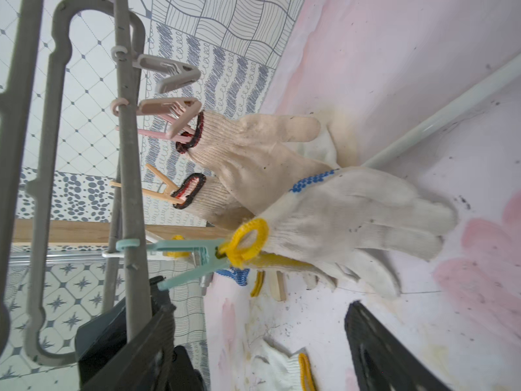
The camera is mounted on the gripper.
<question>To shift the view from the cream glove at 240,148 toward the plain white knitted glove at 349,209, should the camera pan right or left?</question>
<answer>right</answer>
<question>Is pulling the plain white knitted glove at 349,209 to the right in the photo a way to move it away from the cream glove at 240,148?</question>
<answer>yes</answer>
